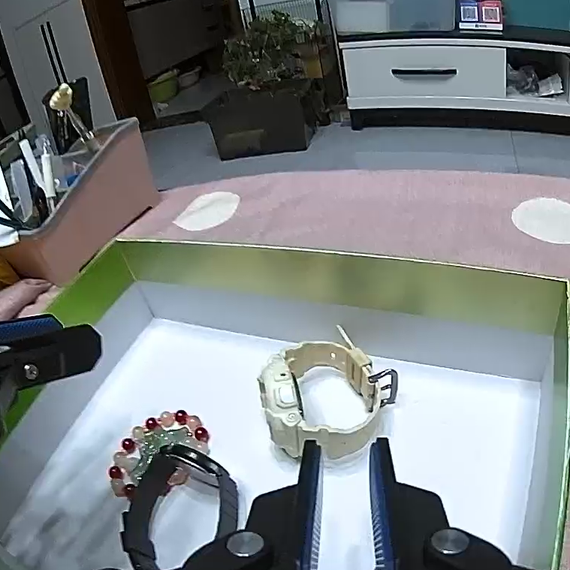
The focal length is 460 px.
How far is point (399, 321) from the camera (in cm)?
24.3
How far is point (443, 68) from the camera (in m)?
1.432
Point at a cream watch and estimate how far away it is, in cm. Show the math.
Location: (273, 392)
Opposite edges: (267, 421), (394, 370)
Apparent size = sqrt((394 - 267)^2 + (421 - 370)^2) = 137 px
Physical size: about 6.8 cm
Depth = focal length * physical size / apparent size = 460 * 6.8 / 137 = 22.8 cm
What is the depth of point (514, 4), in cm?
142.3
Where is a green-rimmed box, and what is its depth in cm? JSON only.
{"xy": [190, 321], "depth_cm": 30.9}
